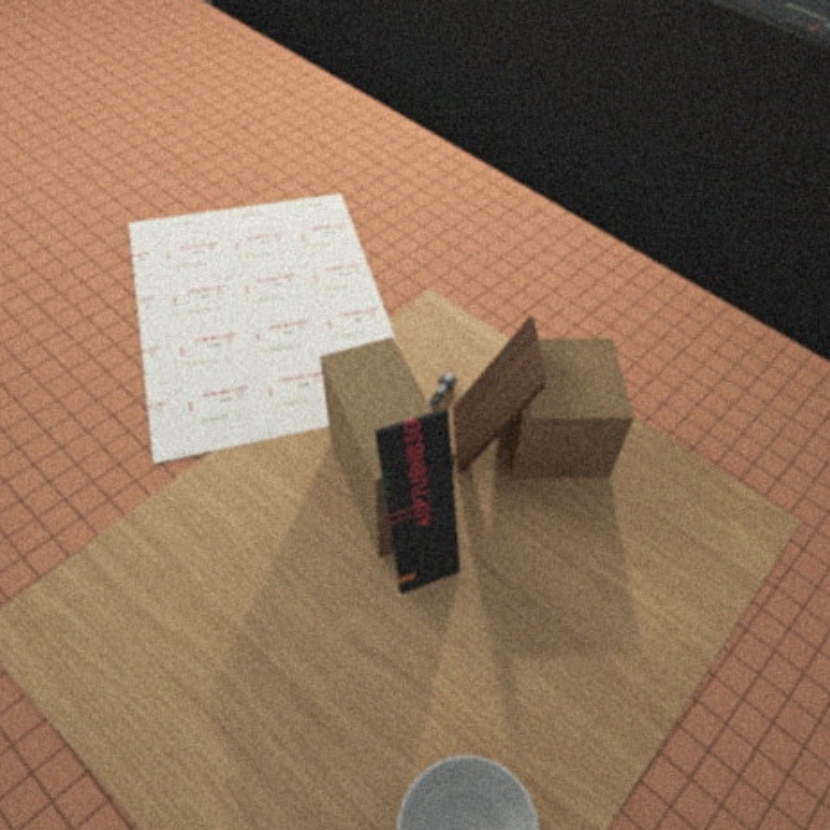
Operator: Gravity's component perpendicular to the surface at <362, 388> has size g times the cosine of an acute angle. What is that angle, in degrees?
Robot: 0°.
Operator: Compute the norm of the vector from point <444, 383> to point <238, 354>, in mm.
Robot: 179 mm.
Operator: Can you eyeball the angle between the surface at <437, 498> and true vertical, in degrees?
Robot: 16°.
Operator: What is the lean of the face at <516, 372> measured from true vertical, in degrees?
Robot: 26°.
